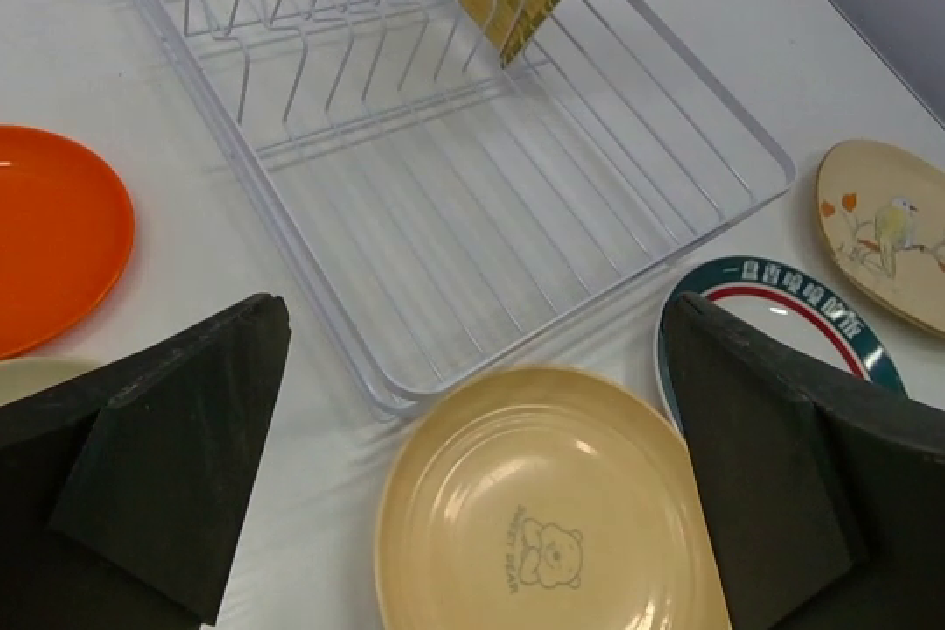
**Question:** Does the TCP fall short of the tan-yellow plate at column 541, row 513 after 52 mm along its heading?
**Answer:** No.

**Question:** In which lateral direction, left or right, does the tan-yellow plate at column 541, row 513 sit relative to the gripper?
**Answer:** Right.

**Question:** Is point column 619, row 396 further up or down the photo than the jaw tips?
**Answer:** Down.

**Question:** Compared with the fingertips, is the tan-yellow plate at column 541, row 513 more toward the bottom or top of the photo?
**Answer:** Bottom.

